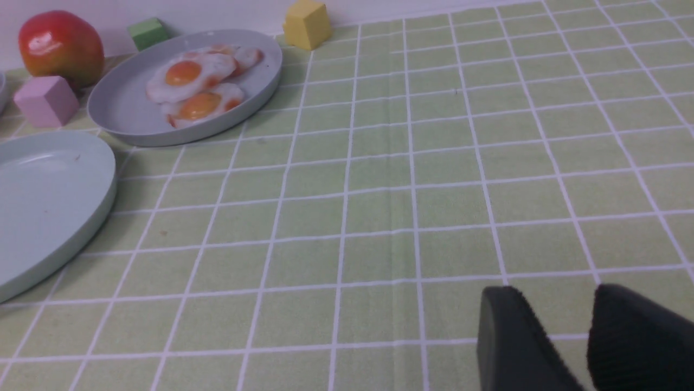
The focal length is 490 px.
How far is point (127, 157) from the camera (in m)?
0.421
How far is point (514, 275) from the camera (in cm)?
27.7
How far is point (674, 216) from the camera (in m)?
0.290
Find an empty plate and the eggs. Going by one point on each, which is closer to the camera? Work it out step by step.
Empty plate: pixel (48, 190), depth: about 39.9 cm
Eggs: pixel (190, 79), depth: about 46.9 cm
Comparison: 39.9 < 46.9
Closer to the camera: empty plate
